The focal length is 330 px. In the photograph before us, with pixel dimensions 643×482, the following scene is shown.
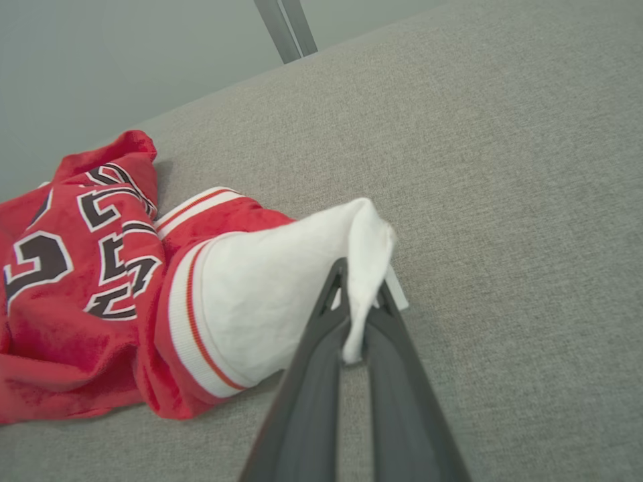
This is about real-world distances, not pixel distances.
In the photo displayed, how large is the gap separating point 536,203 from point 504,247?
0.031 meters

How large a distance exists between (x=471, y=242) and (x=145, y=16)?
71.5 centimetres

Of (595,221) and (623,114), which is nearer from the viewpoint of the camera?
(595,221)

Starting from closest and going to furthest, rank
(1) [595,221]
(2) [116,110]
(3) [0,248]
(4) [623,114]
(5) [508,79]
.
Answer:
(1) [595,221], (4) [623,114], (5) [508,79], (3) [0,248], (2) [116,110]

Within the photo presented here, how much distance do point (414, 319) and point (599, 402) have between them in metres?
0.076

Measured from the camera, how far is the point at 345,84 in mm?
294

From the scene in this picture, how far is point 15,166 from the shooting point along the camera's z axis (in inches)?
32.76

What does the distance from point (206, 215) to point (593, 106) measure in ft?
0.787

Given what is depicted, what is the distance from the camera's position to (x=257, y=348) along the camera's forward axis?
0.130 meters

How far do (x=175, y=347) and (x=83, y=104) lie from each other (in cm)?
80.9

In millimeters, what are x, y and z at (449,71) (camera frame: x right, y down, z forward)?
(101, -134, 252)

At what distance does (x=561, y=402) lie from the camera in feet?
0.398

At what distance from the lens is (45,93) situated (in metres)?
0.699

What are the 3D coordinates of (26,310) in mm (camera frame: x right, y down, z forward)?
(-152, 36, 175)

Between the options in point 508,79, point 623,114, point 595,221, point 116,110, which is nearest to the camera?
point 595,221

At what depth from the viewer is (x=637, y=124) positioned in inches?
6.56

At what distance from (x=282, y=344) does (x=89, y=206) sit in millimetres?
155

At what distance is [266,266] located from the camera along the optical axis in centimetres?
12.2

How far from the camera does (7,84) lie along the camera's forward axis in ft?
2.224

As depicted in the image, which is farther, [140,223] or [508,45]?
[508,45]

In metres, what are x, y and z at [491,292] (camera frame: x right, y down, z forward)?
(0.080, 0.024, 0.149)

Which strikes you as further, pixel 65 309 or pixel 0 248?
pixel 0 248

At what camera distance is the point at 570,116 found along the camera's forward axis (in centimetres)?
18.5
